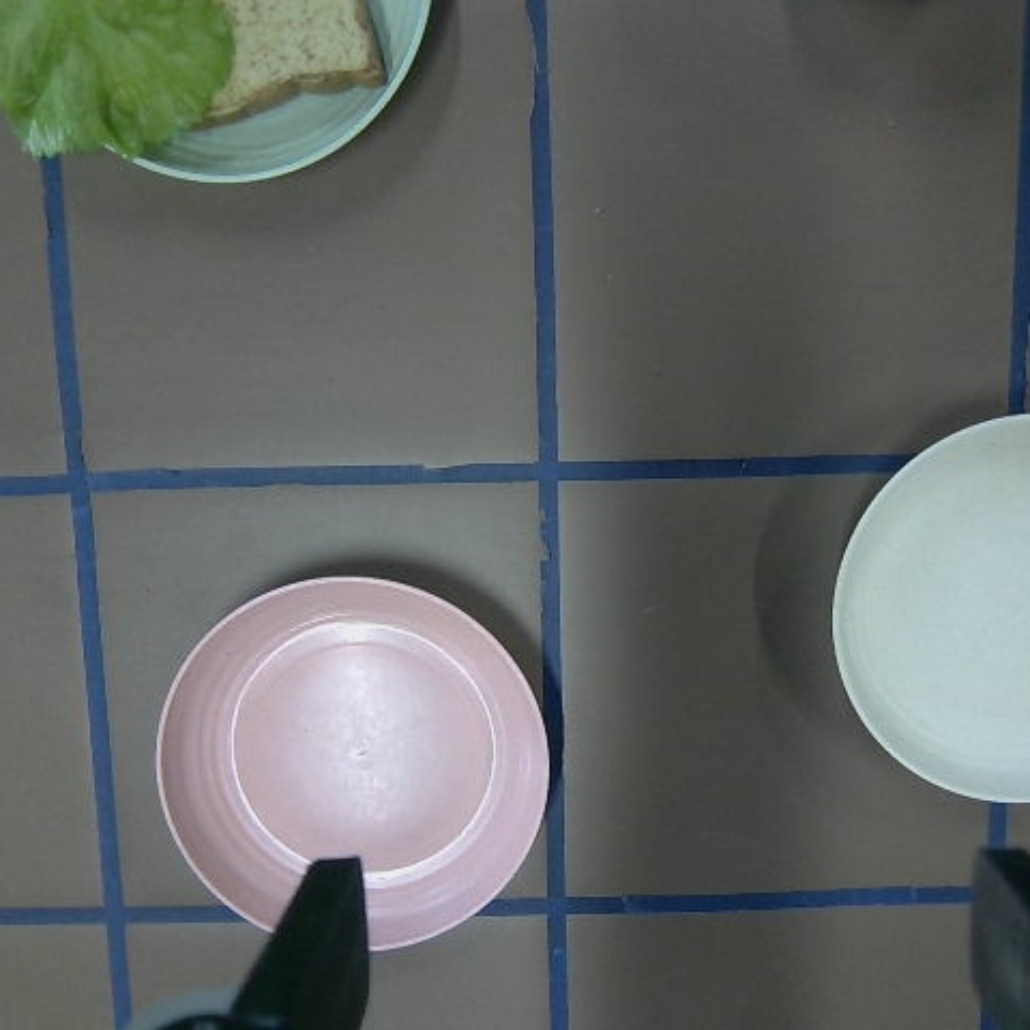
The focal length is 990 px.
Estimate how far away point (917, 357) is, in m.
0.511
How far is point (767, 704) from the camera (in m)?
0.537
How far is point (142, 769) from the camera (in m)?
0.540
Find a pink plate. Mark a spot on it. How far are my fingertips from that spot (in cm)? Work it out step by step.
Where the fingertips would meet: pixel (662, 875), depth ≈ 16.0 cm
Pink plate: pixel (348, 717), depth ≈ 53.4 cm
Ahead = object depth - fingertip depth = 53.4 - 16.0 = 37.4 cm
Right of the fingertips ≈ -13.9 cm
Down from the fingertips ≈ 4.9 cm
Straight-line distance = √(ahead² + right² + down²) = √(37.4² + (-13.9)² + 4.9²) = 40.2 cm
